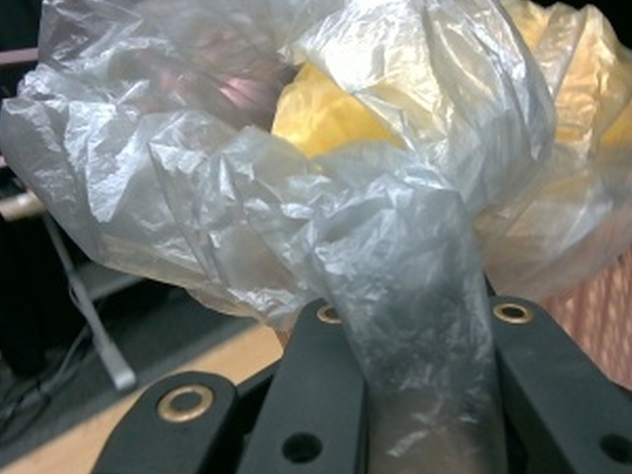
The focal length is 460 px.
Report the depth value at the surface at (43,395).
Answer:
roughly 1.736 m
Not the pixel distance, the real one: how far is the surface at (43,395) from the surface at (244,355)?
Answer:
roughly 1.517 m
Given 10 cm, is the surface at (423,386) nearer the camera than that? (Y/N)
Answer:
Y
